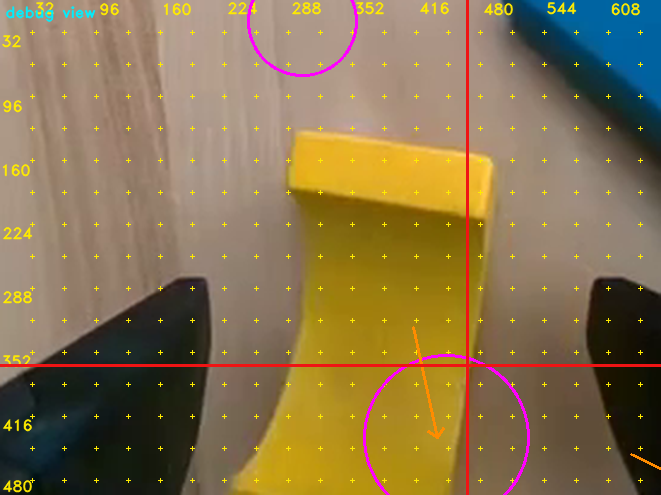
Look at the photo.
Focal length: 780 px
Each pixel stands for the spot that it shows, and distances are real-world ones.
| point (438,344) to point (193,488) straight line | 0.057 m. |
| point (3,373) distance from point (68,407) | 0.097 m. |
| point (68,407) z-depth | 0.069 m. |
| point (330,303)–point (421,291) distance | 0.015 m. |
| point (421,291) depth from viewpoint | 0.119 m. |
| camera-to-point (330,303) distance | 0.125 m. |
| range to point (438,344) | 0.119 m. |
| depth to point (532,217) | 0.135 m. |
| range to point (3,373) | 0.156 m. |
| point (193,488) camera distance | 0.145 m. |
